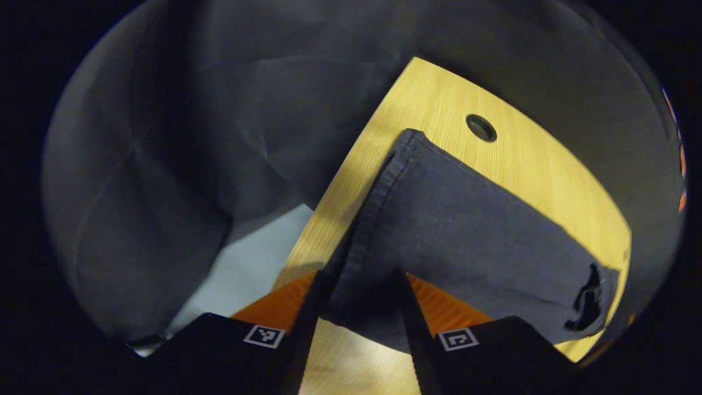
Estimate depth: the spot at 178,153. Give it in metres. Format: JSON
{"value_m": 0.409}

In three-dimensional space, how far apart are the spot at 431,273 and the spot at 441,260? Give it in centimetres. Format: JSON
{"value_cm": 1.3}

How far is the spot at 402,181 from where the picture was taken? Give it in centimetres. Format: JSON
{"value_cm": 15.6}

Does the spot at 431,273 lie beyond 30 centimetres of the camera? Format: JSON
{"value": false}

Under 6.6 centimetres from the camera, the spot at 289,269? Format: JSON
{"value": false}

